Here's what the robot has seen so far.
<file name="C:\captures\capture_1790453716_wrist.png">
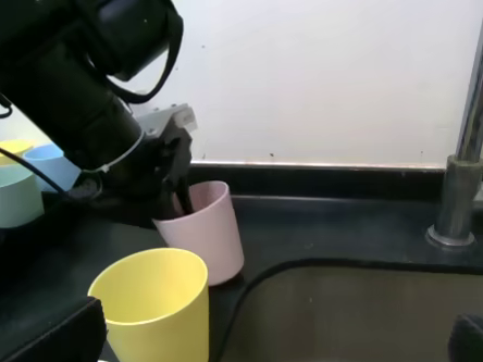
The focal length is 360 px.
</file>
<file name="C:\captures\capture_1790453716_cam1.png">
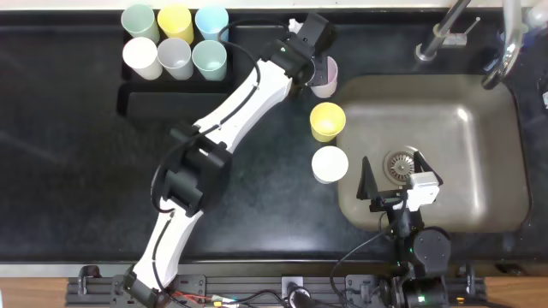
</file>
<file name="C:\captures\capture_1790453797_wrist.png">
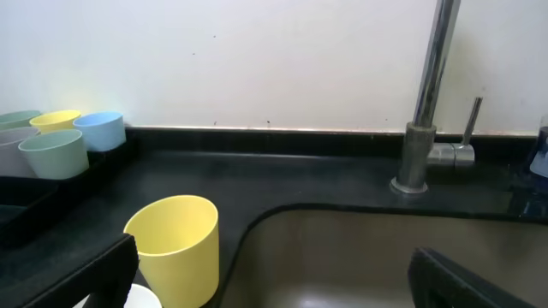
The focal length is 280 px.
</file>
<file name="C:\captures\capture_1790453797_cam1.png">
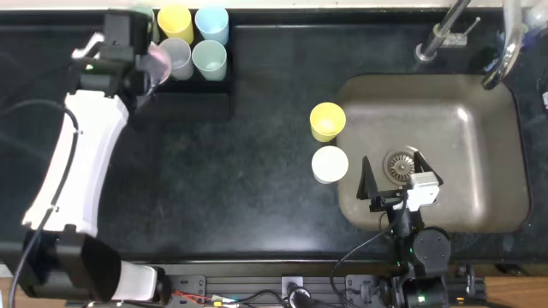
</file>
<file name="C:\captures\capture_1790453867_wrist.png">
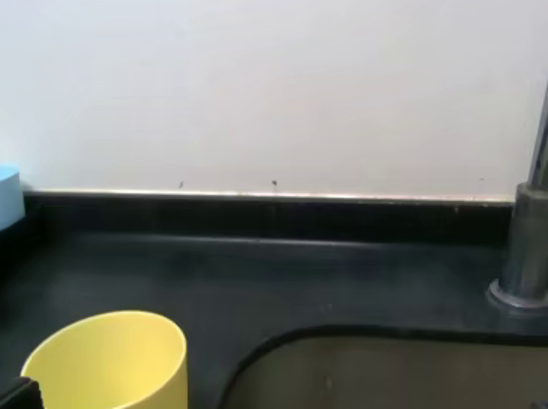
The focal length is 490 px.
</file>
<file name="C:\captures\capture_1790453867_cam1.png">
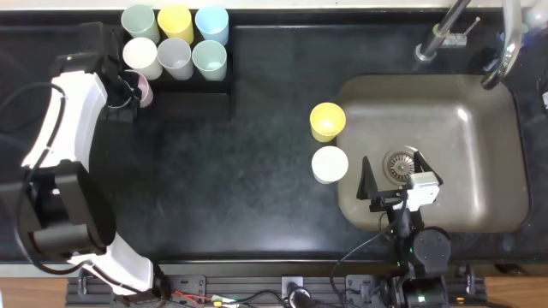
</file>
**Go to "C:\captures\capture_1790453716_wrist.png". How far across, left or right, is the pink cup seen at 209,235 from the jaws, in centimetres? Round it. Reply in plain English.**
For the pink cup seen at 209,235: 6 cm to the left.

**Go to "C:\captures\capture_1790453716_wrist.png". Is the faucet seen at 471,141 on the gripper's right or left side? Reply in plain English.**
Right, as far as I can tell.

